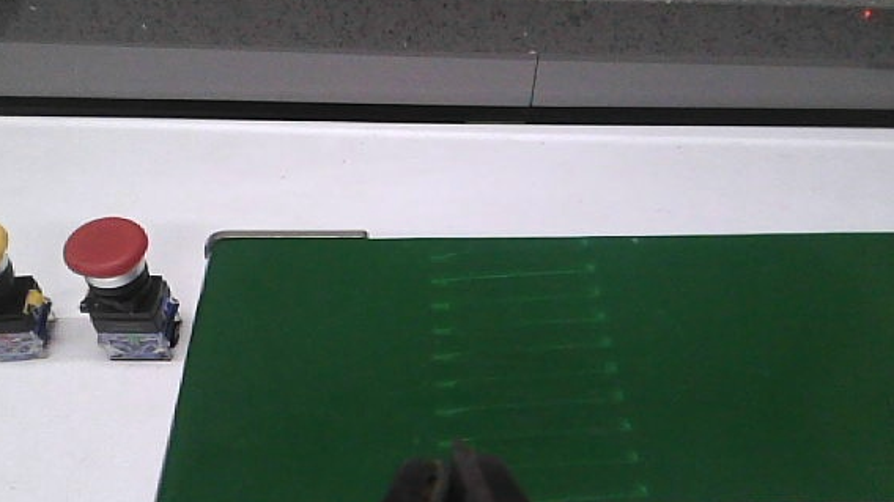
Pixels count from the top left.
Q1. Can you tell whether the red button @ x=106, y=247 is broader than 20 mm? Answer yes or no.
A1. Yes

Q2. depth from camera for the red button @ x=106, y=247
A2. Around 36.8 cm

